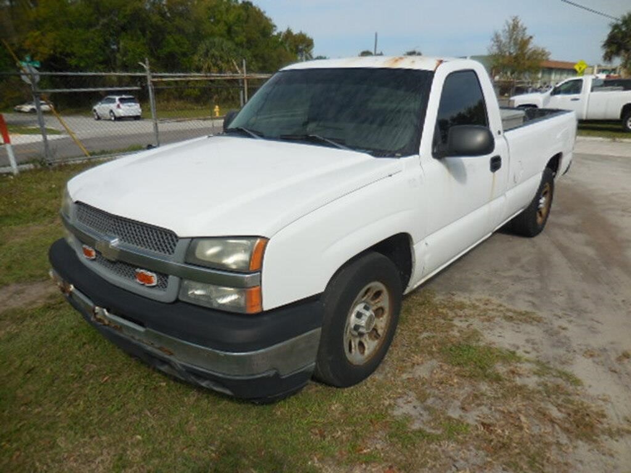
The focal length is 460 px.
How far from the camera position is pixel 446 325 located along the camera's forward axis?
349cm

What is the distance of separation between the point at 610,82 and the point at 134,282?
2011 cm

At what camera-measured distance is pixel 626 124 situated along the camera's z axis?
16.8 m

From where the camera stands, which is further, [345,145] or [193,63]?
[193,63]

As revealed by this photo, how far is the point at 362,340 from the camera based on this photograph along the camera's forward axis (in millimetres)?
2742

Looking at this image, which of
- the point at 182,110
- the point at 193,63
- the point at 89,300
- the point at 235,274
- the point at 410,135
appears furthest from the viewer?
the point at 193,63

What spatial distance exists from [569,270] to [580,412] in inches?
91.5

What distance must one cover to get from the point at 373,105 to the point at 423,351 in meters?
1.69

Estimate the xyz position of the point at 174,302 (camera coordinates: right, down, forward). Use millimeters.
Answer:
(-650, 302, 2135)

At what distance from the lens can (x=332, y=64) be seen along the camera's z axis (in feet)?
11.9

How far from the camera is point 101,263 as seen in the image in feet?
8.23

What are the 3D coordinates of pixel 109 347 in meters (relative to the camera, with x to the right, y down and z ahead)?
(-1.38, 0.75, 3.12)

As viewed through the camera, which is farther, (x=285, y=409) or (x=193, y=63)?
(x=193, y=63)

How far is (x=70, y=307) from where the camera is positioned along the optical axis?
364 centimetres

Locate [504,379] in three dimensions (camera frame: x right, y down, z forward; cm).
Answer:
(116, 88, 285)

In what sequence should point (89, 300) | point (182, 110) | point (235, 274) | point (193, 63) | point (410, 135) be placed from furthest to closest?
point (193, 63) > point (182, 110) > point (410, 135) > point (89, 300) > point (235, 274)

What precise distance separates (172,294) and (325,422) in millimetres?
1085

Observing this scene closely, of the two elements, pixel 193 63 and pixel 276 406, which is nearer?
pixel 276 406

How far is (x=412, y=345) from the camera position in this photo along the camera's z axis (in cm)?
321

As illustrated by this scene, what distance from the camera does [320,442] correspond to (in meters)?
2.36

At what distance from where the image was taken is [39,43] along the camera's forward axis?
3894 cm

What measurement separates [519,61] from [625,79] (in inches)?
1212

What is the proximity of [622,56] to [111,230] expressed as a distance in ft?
174
